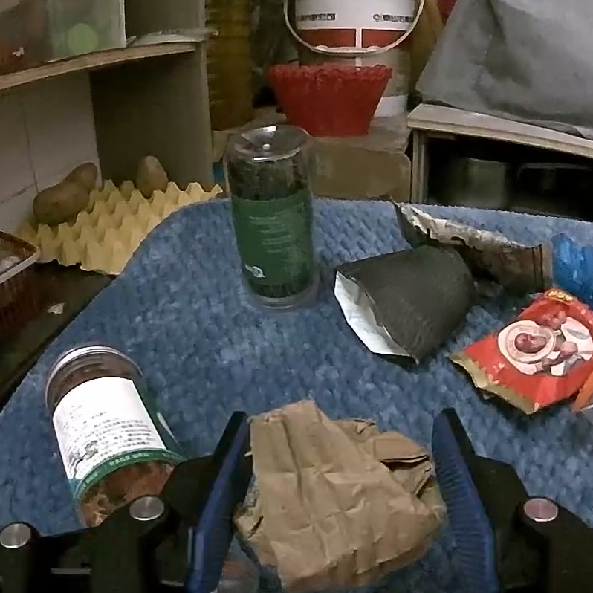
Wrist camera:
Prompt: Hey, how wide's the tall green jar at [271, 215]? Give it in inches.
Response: 2.1 in.

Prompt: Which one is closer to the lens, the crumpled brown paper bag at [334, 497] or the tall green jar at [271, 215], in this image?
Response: The crumpled brown paper bag.

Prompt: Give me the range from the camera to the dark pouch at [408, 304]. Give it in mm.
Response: 278 mm.

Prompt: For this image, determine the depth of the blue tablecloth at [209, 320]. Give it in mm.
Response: 321 mm.

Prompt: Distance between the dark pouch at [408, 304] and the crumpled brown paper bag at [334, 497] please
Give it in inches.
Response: 7.8 in.

